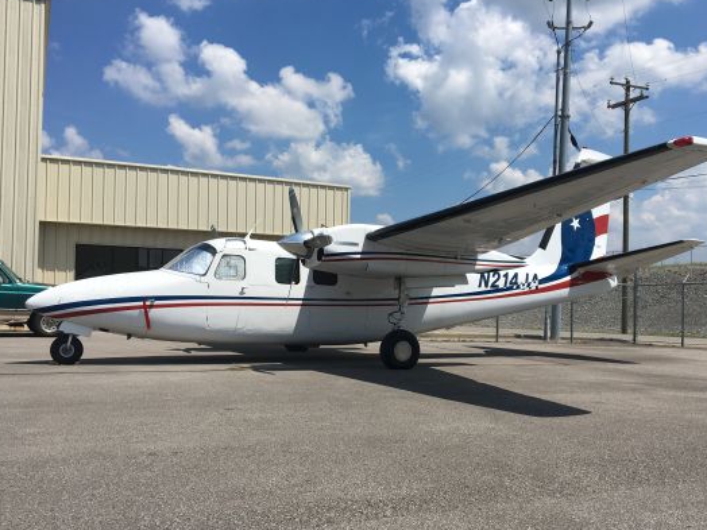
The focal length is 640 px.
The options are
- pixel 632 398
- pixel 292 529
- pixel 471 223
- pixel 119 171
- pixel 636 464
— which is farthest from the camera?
pixel 119 171

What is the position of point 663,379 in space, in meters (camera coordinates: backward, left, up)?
(-11.24, -5.59, -2.07)

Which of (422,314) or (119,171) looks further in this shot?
(119,171)

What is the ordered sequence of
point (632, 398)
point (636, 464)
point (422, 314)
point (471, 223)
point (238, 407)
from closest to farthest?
point (636, 464) → point (238, 407) → point (632, 398) → point (471, 223) → point (422, 314)

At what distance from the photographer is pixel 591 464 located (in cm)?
512

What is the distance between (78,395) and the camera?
26.7 feet

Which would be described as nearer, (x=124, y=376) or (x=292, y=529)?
(x=292, y=529)

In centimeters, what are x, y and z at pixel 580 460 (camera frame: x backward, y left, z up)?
(-524, -191, -165)

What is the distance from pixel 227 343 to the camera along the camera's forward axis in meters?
12.2

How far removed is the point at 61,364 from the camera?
11.5 meters

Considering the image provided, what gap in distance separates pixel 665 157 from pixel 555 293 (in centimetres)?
770

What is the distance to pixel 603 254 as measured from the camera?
52.9ft

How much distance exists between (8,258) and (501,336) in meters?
19.4

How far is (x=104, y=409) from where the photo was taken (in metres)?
7.25

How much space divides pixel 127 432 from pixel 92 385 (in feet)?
11.1

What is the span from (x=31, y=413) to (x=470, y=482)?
491 centimetres

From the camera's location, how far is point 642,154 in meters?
7.66

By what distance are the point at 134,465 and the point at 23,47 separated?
24.9 meters

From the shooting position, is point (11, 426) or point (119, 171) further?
point (119, 171)

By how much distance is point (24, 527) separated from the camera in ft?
11.7

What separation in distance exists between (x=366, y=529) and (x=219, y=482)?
4.41 ft

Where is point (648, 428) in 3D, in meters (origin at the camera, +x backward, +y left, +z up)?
(-6.68, -3.17, -1.75)

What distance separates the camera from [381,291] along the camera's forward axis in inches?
520
